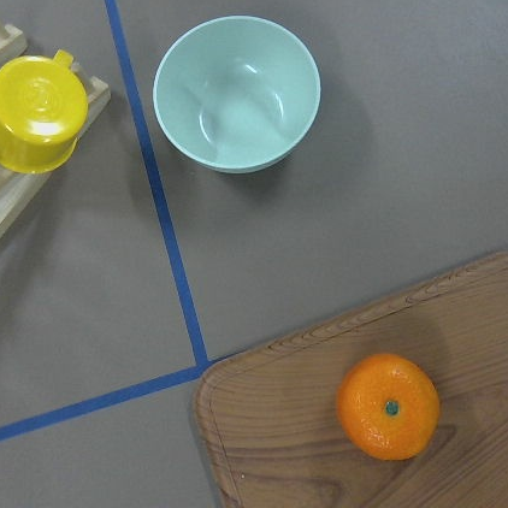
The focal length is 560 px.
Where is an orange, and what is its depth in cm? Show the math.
Pixel: (387, 396)
Endpoints: (341, 383), (433, 429)
Size in pixels = sqrt((433 - 341)^2 + (429 - 383)^2) = 103 px
Real size ≈ 6.7 cm
Distance = focal length * real size / size in pixels = 560 * 6.7 / 103 = 36.4 cm
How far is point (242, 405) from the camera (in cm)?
42.4
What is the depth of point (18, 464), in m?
0.428
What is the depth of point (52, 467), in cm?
42.7
